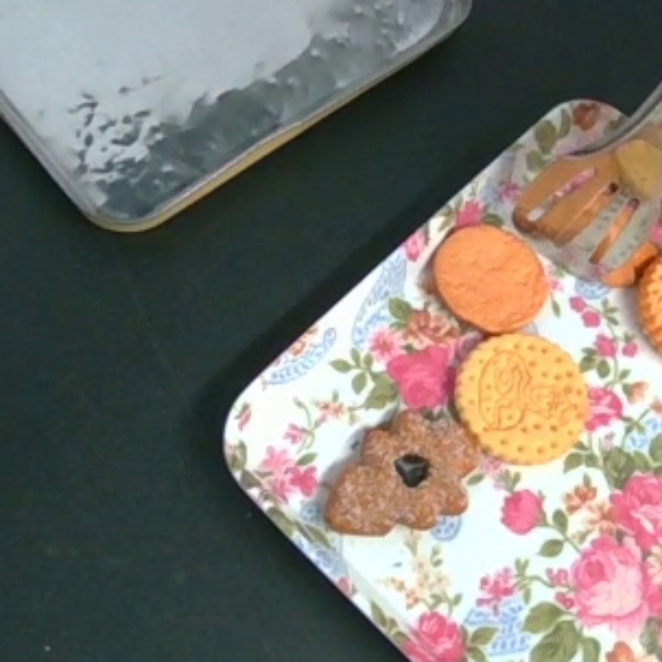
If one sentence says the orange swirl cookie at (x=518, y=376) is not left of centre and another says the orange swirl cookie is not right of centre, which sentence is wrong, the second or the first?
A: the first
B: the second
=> B
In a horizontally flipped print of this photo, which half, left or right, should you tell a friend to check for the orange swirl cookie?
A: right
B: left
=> B
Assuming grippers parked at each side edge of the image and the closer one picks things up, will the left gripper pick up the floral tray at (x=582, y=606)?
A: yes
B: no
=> B
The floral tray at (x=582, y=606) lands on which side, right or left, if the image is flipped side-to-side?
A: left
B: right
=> A
